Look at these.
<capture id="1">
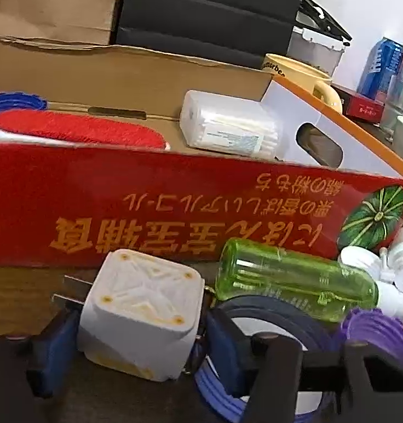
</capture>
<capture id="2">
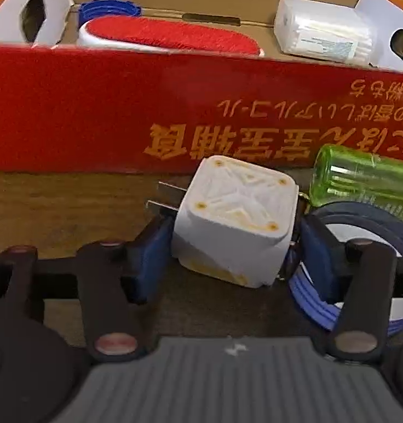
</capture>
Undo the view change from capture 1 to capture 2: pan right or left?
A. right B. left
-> A.
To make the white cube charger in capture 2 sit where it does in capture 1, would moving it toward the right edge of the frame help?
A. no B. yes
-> A.
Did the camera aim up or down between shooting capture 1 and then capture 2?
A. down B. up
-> A.
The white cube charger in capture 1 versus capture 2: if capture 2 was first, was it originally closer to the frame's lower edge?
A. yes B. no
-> B.
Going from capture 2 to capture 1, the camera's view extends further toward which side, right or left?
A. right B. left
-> A.
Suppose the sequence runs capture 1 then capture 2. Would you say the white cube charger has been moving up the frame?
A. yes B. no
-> A.
